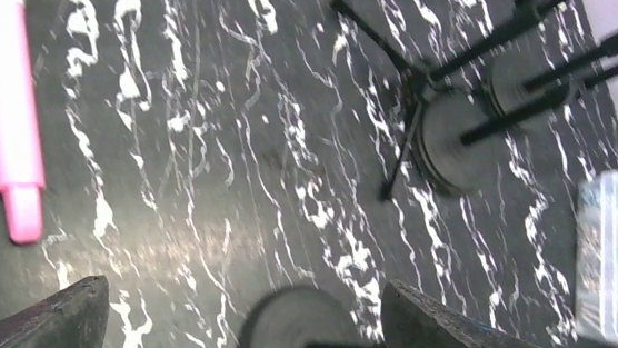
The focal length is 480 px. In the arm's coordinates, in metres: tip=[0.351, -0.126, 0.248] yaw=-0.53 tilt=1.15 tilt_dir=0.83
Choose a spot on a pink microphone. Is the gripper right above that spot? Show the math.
Pink microphone: pixel (5, 70)
Where the gripper would land: (117, 320)
Offset right in the image ~ -0.091 m
Offset up in the image ~ 0.163 m
Image right, in the arm's axes = (cos(yaw), sin(yaw)) = (cos(-0.53), sin(-0.53)) = (0.863, -0.506)
Image up, in the arm's axes = (-sin(yaw), cos(yaw)) = (0.506, 0.863)
Move = offset right * image right + offset up * image up = -0.091 * (0.863, -0.506) + 0.163 * (0.506, 0.863) = (0.004, 0.187) m
Goal = tip + move = (0.351, -0.126) + (0.004, 0.187) = (0.355, 0.061) m
Length of the move = sqrt(0.004**2 + 0.187**2) = 0.187 m
Lined up (within 0.02 m)? 0.187 >= 0.02, so no
